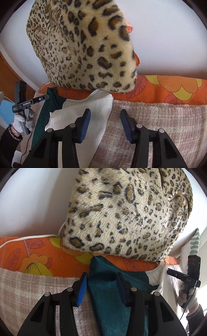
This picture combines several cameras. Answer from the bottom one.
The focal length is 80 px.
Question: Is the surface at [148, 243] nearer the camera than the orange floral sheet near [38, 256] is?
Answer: No.

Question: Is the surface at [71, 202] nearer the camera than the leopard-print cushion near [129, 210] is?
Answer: Yes.

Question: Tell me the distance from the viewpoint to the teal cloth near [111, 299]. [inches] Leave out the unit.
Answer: 4.3

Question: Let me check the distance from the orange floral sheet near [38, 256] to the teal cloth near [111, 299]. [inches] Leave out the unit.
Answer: 5.8

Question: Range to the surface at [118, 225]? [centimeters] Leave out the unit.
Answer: 13.3

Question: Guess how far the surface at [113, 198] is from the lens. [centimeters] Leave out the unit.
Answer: 10.4

